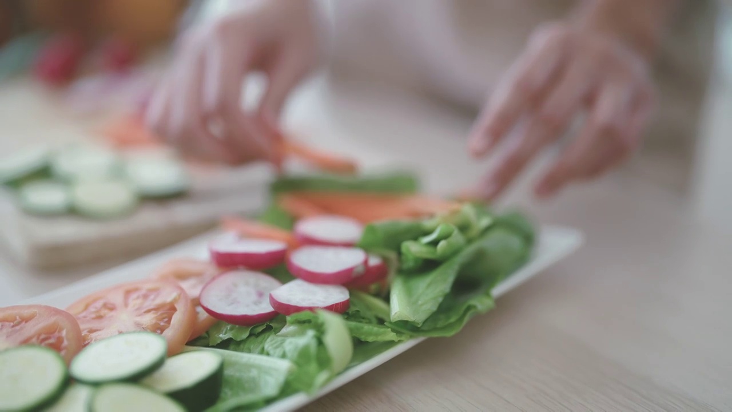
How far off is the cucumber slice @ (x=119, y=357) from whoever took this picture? 0.375 meters
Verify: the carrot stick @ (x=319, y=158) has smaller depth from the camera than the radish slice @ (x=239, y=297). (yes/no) No
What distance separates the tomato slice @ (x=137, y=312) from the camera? 0.428 meters
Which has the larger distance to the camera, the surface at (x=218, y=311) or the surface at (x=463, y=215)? The surface at (x=463, y=215)
